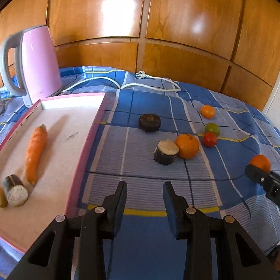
how much further is the green fruit located at (x=212, y=128) than point (x=115, y=172) from the cam
Answer: 6.8 cm
Estimate, in the real 3D scene, the distance from point (x=203, y=200) to point (x=115, y=172).
Answer: 12.2 cm
The red fruit located at (x=209, y=139) is how far from the camera?
Answer: 21.6 cm
Estimate depth: the carrot located at (x=35, y=151).
Answer: 15.1 cm
Distance of point (x=98, y=216) from the lens?
Answer: 6.8 cm
Say which is nearer to the lens: point (x=167, y=47) or point (x=239, y=143).
Answer: point (x=239, y=143)
Can you measure the green fruit located at (x=212, y=128) to the carrot located at (x=35, y=151)?
Answer: 31.0 cm
